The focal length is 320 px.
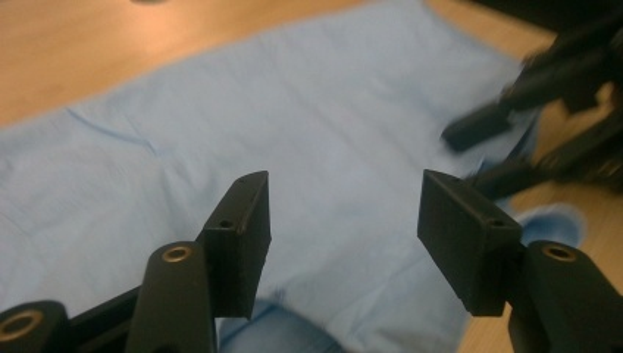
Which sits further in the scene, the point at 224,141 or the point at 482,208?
the point at 224,141

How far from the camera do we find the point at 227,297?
7.3 centimetres

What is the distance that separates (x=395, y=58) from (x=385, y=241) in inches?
6.90

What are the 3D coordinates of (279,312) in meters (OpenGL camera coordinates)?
(-0.015, -0.065, -0.152)

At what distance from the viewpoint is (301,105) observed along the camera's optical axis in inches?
9.29

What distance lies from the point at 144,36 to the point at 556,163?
32.2cm

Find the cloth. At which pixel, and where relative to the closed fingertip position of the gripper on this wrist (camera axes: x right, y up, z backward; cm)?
(294, 111), offset (-2.2, 5.5, -11.9)

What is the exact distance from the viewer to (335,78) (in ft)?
0.840

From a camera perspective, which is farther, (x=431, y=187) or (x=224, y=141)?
(x=224, y=141)

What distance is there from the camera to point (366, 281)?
161 millimetres

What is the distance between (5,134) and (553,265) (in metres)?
0.294

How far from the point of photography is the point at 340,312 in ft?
0.499

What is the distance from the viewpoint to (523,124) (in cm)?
23.1

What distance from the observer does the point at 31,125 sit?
21.5 cm

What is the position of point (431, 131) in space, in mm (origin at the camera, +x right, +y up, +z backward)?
(84, 32, -225)

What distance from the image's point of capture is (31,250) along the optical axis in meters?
0.164

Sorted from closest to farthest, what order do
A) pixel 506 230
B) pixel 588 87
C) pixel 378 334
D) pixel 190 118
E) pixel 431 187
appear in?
pixel 506 230 < pixel 431 187 < pixel 378 334 < pixel 588 87 < pixel 190 118

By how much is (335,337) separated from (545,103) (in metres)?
0.176
